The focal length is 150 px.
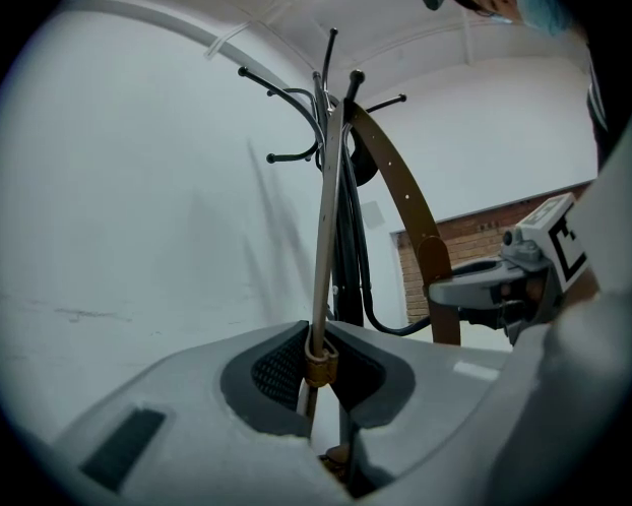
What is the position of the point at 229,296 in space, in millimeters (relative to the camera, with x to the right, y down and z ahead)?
(-204, 103, 326)

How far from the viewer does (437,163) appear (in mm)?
1037

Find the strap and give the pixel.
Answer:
[321,255]

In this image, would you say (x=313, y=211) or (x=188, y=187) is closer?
(x=188, y=187)

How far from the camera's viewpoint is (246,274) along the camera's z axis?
1.225ft

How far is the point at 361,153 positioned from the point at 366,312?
38.0cm

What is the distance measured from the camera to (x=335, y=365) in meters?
0.081

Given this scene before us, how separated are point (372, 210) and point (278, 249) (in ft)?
3.035

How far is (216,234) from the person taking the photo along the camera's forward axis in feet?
1.075

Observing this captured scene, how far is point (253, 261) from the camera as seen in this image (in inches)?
15.62

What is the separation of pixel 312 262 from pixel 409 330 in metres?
0.436

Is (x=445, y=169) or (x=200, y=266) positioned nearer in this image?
(x=200, y=266)

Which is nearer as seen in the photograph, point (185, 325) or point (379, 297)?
point (185, 325)

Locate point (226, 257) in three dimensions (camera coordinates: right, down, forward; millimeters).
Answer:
(-216, 12, 338)

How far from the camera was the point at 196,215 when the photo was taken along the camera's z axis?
29.3 centimetres

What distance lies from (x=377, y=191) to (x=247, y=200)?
1.211m

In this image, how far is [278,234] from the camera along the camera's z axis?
19.10 inches

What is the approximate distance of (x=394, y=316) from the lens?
104.2 cm
